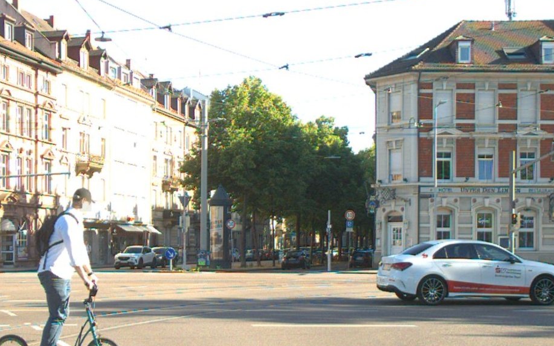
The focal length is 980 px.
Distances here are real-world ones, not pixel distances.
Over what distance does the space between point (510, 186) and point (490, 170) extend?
5.94 m

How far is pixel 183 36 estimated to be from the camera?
20.2 meters

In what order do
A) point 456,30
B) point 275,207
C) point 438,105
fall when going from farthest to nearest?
point 275,207, point 456,30, point 438,105

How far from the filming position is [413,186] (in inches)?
2306

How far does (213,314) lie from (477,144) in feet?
140

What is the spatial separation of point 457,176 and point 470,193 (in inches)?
47.4

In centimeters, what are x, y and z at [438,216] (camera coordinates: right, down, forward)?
(964, 252, 5927)

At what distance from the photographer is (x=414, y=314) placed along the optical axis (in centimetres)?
1926

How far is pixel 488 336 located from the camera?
611 inches

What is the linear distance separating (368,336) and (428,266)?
24.6 ft

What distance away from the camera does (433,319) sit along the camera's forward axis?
18492 millimetres

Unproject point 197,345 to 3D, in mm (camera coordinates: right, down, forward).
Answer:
(-1095, 2268, 13373)

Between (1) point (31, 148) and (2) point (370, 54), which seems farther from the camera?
(1) point (31, 148)

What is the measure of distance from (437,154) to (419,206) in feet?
11.0

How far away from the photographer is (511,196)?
177 ft

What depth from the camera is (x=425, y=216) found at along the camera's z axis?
58516 mm

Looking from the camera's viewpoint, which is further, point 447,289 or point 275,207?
point 275,207

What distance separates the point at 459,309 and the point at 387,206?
1545 inches

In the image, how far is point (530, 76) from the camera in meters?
59.6

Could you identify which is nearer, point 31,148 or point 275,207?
point 31,148

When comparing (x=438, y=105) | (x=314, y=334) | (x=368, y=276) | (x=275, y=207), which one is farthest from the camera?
(x=275, y=207)

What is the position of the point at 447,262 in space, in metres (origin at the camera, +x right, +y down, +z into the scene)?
(3.89, 1.96, 22.55)

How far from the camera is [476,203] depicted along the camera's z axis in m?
58.8
